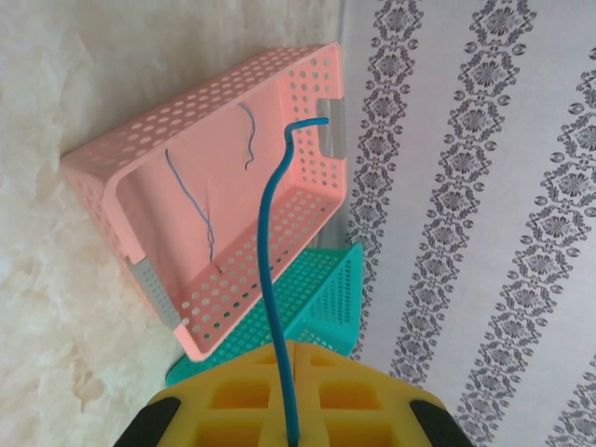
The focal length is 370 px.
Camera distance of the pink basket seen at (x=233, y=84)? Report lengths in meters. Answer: 0.318 meters.
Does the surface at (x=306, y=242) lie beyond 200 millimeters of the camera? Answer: Yes.
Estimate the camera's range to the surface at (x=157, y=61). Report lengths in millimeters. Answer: 309 millimeters.
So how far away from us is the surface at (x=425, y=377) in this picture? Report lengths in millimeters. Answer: 695 millimeters.
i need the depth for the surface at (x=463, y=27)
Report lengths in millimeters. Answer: 471 millimeters.
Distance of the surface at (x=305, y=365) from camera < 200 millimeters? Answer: Yes.
